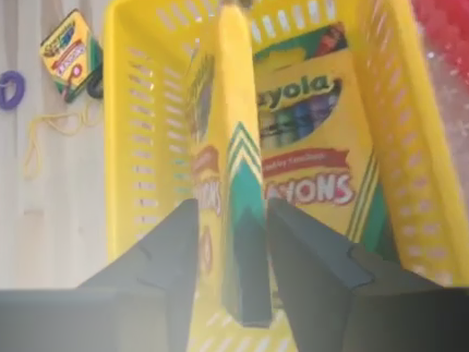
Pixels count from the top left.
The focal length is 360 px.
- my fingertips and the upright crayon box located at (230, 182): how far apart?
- 1.4 cm
